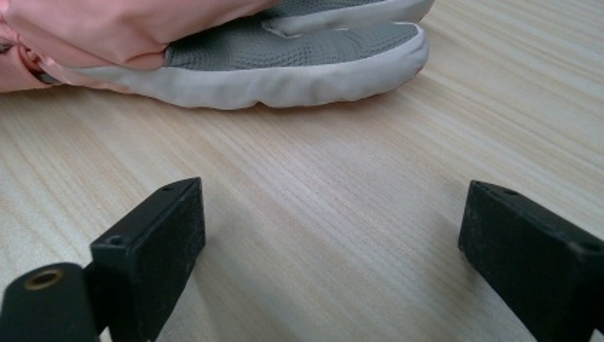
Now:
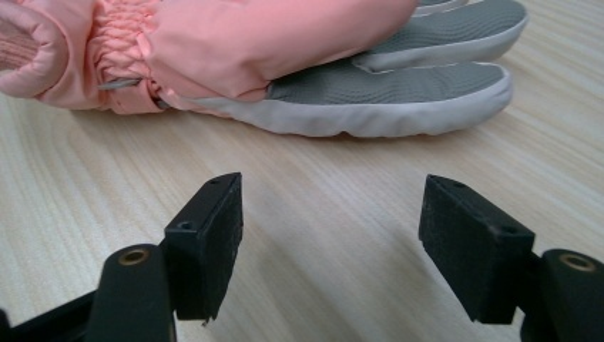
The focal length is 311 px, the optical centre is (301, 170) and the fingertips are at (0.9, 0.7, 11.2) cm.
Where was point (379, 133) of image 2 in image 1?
[295, 101]
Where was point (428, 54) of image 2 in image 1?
[344, 16]
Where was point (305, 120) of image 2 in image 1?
[212, 89]
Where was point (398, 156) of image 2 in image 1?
[320, 126]
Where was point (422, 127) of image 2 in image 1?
[338, 91]
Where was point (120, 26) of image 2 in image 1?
out of view
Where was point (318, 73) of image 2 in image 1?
[223, 37]
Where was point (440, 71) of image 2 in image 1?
[354, 31]
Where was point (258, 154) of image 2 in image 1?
[168, 132]
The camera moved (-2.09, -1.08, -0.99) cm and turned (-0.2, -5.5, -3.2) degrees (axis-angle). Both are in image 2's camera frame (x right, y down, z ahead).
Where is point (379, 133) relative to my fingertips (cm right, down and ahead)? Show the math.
Same point in image 1: (295, 101)
Lens distortion: small
Corrected for the turn = (295, 101) rotated by (0.2, 5.5, 3.2) degrees = (329, 100)
Shift in x = 329 - 379 = -50 px
Pixels from centre = 329 - 301 = 28 px
Depth = (focal length * move right - pixels from centre * move ahead) / shift = (311 * (-2.09) - 28 * (-0.99)) / (-50) = (-649.99 - (-27.72)) / (-50) = -622.27 / (-50) = 12.4 cm
Right of the camera = (x - centre x) * depth / focal length = (379 - 301) * 12.4 / 311 = 3.1 cm
Down from the camera = (y - centre y) * depth / focal length = (133 - 170) * 12.4 / 311 = -1.5 cm
From the fingertips = (right, down, depth) - fingertips = (3.1, -1.5, 12.4) - (0.9, 0.7, 11.2) = (2.2, -2.2, 1.2) cm
Between the fingers? no
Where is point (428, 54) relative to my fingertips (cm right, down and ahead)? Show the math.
Same point in image 1: (344, 16)
Lens distortion: small
Corrected for the turn = (344, 16) rotated by (0.2, 5.5, 3.2) degrees = (384, 15)
Shift in x = 384 - 428 = -44 px
Pixels from centre = 384 - 301 = 83 px
Depth = (focal length * move right - pixels from centre * move ahead) / shift = (311 * (-2.09) - 83 * (-0.99)) / (-44) = (-649.99 - (-82.17)) / (-44) = -567.82 / (-44) = 12.9 cm
Right of the camera = (x - centre x) * depth / focal length = (428 - 301) * 12.9 / 311 = 5.3 cm
Down from the camera = (y - centre y) * depth / focal length = (54 - 170) * 12.9 / 311 = -4.8 cm
From the fingertips = (right, down, depth) - fingertips = (5.3, -4.8, 12.9) - (0.9, 0.7, 11.2) = (4.4, -5.5, 1.7) cm
Between the fingers? no
